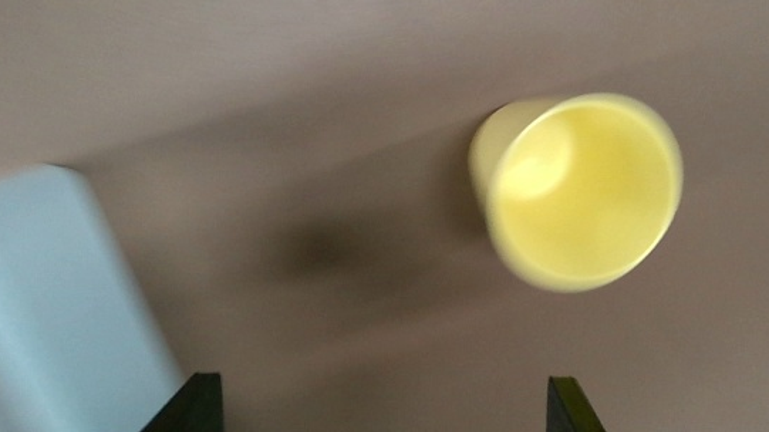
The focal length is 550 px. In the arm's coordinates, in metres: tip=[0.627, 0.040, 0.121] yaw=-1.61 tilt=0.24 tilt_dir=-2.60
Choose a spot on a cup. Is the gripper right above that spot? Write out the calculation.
Cup: at (577, 178)
Spot straight below the gripper: (369, 227)
Error right in the picture ≈ 0.105 m
Error up in the picture ≈ 0.026 m
Picture right, in the arm's axes = (cos(yaw), sin(yaw)) = (cos(-1.61), sin(-1.61)) = (-0.039, -0.999)
Picture up, in the arm's axes = (-sin(yaw), cos(yaw)) = (0.999, -0.039)
Move = error right × picture right + error up × picture up = 0.105 × (-0.039, -0.999) + 0.026 × (0.999, -0.039) = (0.022, -0.106) m
Target = tip + move = (0.627, 0.040) + (0.022, -0.106) = (0.649, -0.066) m
Distance to move = √(0.022² + (-0.106)²) = 0.108 m
Lined up (within 0.02 m)? 0.108 ≥ 0.02, so no
